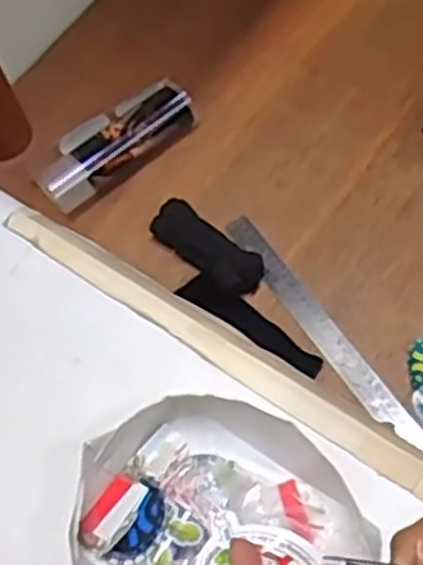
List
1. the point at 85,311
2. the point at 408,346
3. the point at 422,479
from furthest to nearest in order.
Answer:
the point at 408,346 > the point at 85,311 > the point at 422,479

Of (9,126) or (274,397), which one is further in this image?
(9,126)

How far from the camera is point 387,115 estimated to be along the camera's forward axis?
875 millimetres

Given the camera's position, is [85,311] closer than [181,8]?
Yes

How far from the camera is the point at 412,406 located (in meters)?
0.725

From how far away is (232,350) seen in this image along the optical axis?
606mm

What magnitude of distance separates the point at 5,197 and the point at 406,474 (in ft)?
1.321

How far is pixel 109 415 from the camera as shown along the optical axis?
59.6 cm

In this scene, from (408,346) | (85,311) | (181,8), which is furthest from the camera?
(181,8)

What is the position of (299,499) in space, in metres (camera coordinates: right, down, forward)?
(0.060, 0.148, 0.539)

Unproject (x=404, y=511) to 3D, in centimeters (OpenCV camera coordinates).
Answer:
(12.9, 15.5, 52.1)

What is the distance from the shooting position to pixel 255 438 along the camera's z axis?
562 mm

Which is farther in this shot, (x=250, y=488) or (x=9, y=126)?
(x=9, y=126)

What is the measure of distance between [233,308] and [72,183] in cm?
22.2

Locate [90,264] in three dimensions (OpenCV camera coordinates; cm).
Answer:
(-9.4, -1.4, 65.6)

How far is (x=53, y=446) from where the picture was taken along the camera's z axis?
595 mm

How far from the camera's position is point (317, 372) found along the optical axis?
29.84 inches

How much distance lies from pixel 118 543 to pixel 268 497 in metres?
0.102

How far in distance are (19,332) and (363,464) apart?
0.280 metres

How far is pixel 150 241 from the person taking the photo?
0.860 m

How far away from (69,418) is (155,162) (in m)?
0.367

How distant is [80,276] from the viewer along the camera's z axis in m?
0.650
